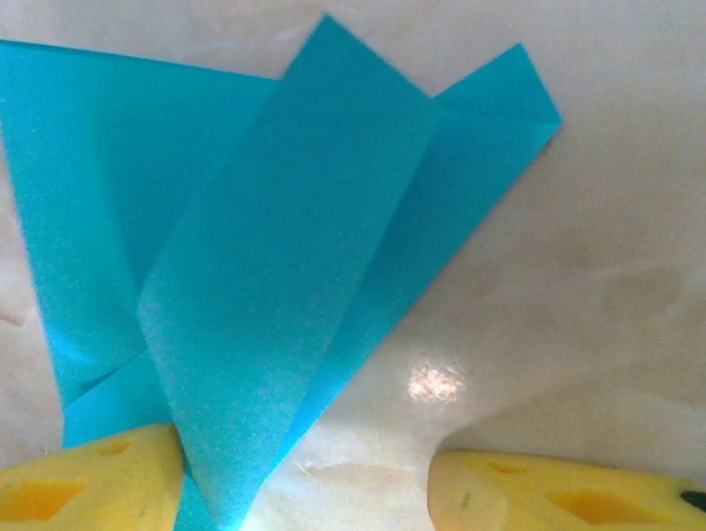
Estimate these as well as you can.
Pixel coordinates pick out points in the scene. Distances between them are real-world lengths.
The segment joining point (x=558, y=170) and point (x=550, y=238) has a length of 1 cm.
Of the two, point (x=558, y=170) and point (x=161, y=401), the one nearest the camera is point (x=558, y=170).
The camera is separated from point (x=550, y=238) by 7 cm.
